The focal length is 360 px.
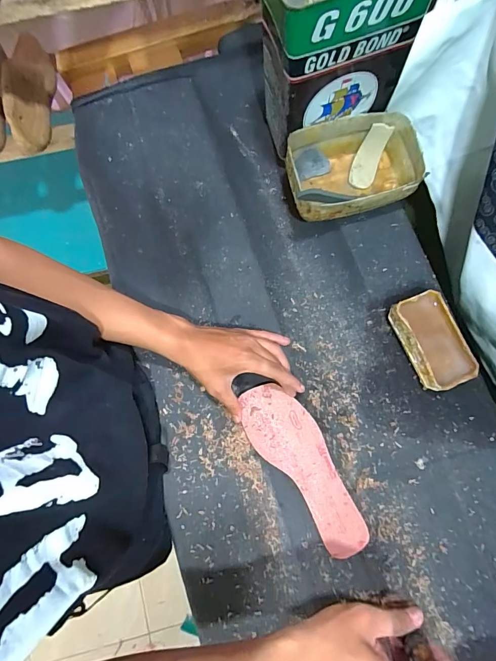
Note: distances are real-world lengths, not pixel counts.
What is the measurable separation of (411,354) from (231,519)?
32.5 centimetres

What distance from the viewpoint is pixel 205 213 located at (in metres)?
0.557

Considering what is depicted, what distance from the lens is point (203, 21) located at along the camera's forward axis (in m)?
0.609

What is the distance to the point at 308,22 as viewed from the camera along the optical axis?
356 mm

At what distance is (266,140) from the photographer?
624 millimetres

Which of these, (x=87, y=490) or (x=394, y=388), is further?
(x=394, y=388)

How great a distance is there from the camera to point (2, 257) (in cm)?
35.2

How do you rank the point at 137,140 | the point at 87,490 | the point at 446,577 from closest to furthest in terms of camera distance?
the point at 87,490 < the point at 446,577 < the point at 137,140

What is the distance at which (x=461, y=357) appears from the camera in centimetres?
47.1

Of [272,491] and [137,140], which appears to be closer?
[272,491]

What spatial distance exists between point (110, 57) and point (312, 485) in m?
0.744

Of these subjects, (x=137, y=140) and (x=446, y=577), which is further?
(x=137, y=140)

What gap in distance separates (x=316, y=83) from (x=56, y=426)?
0.463 m

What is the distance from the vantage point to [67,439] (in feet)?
0.904

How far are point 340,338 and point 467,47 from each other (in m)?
0.487

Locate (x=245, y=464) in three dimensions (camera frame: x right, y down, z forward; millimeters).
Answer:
(-4, 181, 484)

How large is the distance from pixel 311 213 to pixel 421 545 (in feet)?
1.556

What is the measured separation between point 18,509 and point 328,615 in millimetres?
297

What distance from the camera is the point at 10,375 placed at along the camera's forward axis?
0.783ft

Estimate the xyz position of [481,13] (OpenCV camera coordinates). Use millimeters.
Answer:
(330, -448, 506)

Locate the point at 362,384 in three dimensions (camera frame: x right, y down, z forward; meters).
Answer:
(0.167, 0.079, 0.520)

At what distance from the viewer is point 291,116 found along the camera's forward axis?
47.6 centimetres

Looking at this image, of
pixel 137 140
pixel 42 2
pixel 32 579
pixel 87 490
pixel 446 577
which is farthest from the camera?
pixel 137 140
